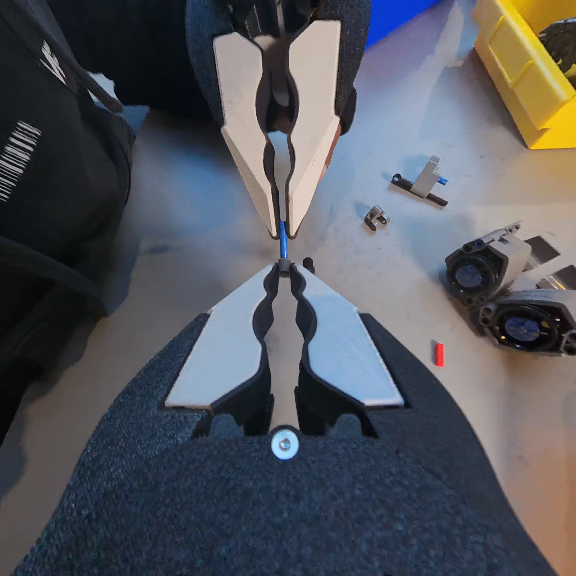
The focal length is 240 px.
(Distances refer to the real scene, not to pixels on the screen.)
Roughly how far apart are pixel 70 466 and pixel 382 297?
0.241m

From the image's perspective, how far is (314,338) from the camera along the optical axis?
8.3 centimetres

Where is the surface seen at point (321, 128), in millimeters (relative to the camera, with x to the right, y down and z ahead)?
(17, -81, 123)

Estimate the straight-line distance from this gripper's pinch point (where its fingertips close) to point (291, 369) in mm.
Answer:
76

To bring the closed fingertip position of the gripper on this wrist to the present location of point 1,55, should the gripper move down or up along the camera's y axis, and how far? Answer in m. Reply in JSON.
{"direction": "up", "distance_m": 0.121}

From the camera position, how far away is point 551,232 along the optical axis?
210mm

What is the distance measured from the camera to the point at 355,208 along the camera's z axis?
22.4 cm

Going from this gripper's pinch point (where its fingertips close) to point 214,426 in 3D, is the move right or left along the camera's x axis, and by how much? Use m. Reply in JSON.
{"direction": "left", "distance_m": 0.018}

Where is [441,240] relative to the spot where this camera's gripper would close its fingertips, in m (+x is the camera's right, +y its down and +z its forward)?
(0.133, -0.027, 0.058)

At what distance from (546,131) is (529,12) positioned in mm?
194

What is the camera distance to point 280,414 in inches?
6.40

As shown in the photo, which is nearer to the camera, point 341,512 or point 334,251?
point 341,512

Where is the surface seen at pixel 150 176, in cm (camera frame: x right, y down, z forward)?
(-13.8, -11.2, 24.3)

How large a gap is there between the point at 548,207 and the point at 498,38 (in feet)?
0.630

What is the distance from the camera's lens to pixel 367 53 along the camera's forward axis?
0.314m

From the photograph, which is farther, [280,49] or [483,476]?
[280,49]

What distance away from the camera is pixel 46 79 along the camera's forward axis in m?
0.166

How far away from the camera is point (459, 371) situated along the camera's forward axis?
0.170m

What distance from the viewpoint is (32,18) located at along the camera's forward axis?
160 mm

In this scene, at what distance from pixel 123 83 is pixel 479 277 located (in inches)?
15.52

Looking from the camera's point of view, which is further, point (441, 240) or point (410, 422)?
point (441, 240)

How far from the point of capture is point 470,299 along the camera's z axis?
0.180 m

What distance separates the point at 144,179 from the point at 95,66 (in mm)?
136

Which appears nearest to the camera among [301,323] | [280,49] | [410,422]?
[410,422]

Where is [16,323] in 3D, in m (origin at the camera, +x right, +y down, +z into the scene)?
(-0.165, 0.022, 0.147)

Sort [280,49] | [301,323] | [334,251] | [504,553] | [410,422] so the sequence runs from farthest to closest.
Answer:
[334,251], [280,49], [301,323], [410,422], [504,553]

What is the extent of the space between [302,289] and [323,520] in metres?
0.081
